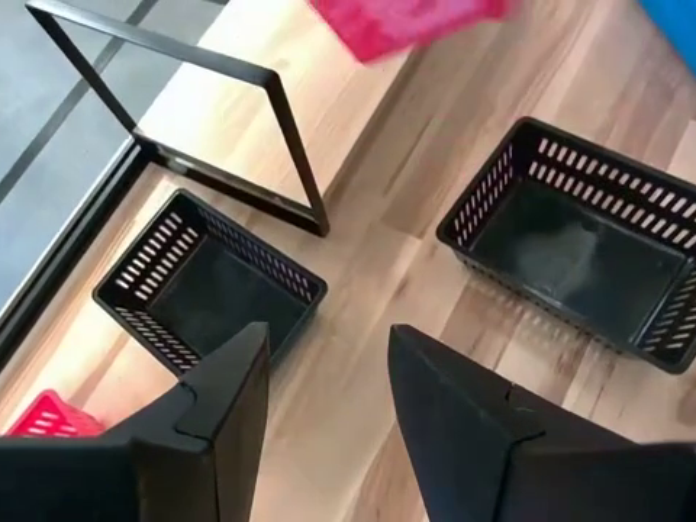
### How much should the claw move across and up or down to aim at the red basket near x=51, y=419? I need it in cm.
Jog 19.9 cm left and 17.9 cm down.

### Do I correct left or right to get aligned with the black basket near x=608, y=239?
Pretty sure it's right.

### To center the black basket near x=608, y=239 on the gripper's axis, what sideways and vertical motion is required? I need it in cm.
Move 21.8 cm right and 4.3 cm down.

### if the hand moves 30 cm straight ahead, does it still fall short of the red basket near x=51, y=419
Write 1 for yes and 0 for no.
0

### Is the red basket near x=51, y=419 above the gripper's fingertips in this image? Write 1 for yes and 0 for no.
0.

